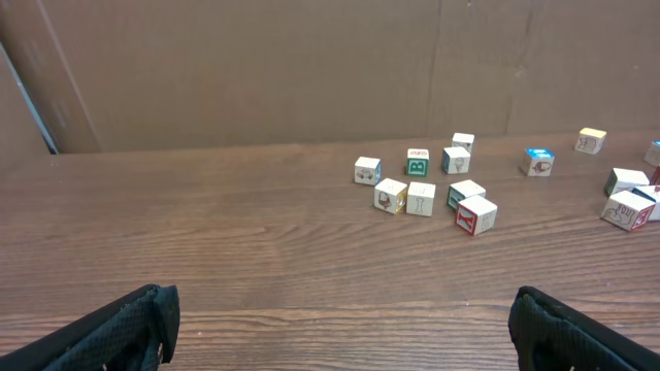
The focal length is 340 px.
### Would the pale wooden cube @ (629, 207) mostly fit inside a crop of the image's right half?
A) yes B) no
A)

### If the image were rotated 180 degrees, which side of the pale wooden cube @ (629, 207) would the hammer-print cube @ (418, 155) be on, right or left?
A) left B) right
B)

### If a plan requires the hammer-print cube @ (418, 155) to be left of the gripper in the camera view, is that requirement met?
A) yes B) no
B)

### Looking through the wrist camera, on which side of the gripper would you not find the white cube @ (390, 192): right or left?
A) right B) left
B)

